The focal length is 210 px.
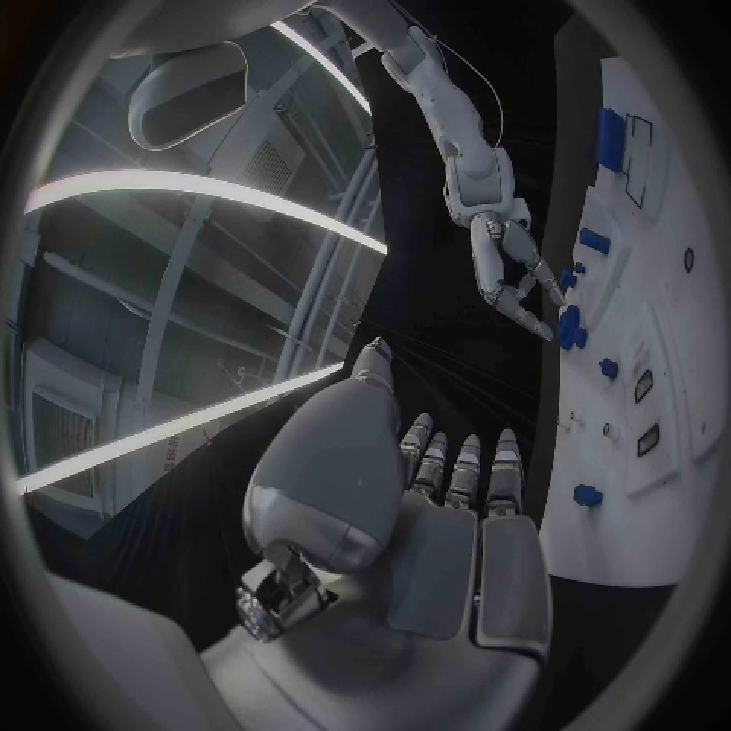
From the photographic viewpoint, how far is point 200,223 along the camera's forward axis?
1.304 m

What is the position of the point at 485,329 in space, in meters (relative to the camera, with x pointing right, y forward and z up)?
(0.640, 1.049, 0.163)

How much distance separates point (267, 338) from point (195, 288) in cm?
91.9

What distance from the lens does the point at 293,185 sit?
6.621 ft

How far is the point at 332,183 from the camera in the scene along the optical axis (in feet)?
7.714

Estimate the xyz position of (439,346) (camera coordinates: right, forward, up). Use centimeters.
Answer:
(40.9, 118.3, 9.3)

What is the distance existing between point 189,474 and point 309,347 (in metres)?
1.924

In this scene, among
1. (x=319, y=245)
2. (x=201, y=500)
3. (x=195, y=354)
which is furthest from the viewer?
(x=319, y=245)

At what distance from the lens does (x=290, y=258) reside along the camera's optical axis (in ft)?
7.041

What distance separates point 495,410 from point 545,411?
68.4cm

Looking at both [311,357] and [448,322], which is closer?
[448,322]

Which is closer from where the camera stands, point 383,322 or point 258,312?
point 383,322

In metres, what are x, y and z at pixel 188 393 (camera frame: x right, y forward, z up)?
(-1.942, 1.736, -0.235)

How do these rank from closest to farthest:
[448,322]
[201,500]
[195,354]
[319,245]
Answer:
1. [201,500]
2. [448,322]
3. [195,354]
4. [319,245]

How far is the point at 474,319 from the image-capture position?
1103 mm

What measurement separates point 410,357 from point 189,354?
6.906 ft

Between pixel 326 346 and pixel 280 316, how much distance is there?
2.067 feet

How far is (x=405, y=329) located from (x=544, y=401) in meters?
1.113

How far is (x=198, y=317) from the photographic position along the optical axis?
5.324 feet

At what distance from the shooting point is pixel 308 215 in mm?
1357

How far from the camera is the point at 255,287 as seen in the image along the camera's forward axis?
6.333 feet

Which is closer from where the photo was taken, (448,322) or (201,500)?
(201,500)

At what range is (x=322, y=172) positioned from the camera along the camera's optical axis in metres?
2.203
